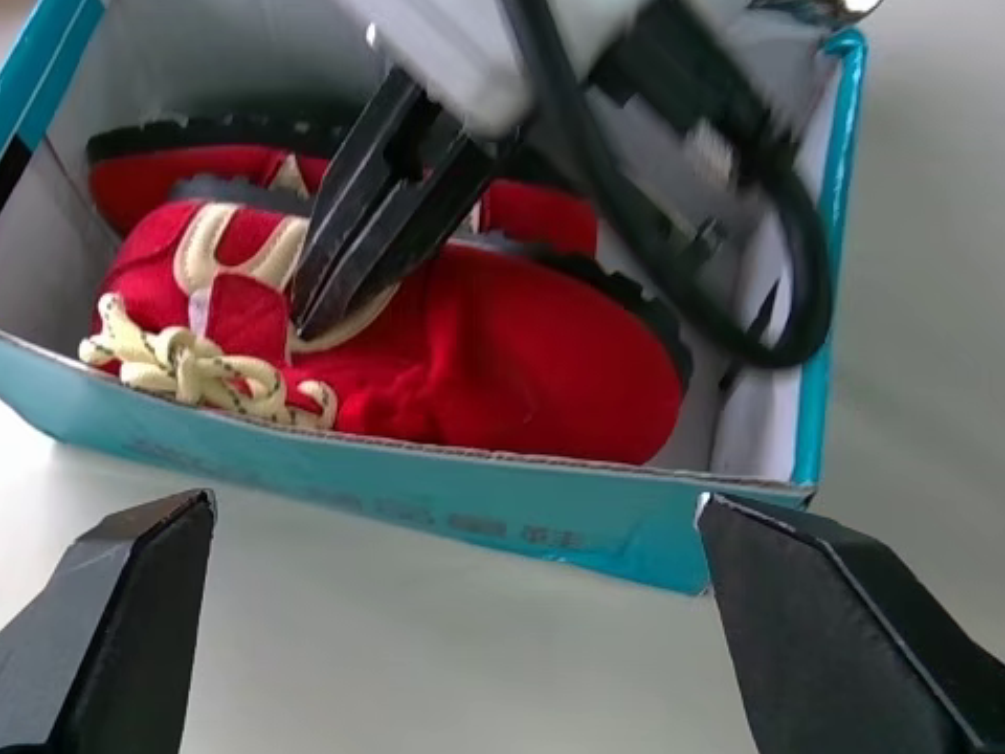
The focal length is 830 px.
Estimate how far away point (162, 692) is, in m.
0.080
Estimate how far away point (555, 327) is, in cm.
21.0
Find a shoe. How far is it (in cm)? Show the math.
Position in the image: (499, 352)
Edge pixels: (105, 289), (685, 386)
Apparent size = sqrt((685 - 105)**2 + (386 - 289)**2) = 588 px
True size ~ 16.2 cm
Depth = focal length * true size / apparent size = 830 * 16.2 / 588 = 22.9 cm
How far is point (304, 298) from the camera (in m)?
0.214
